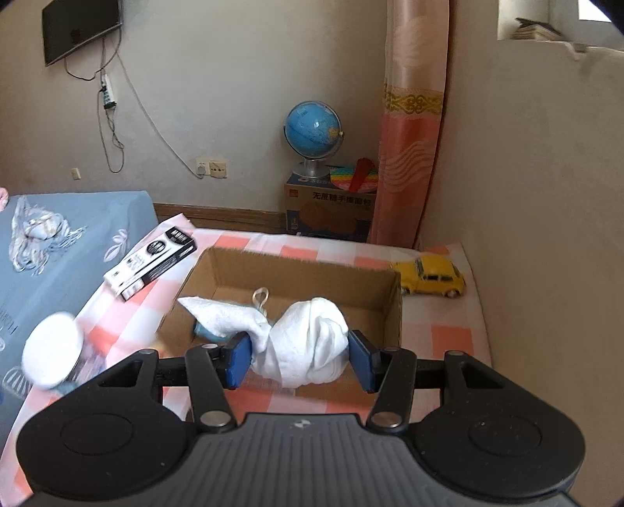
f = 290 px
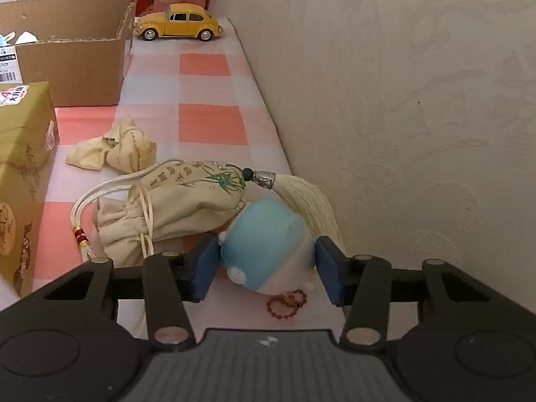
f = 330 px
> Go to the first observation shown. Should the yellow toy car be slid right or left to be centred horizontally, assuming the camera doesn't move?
left
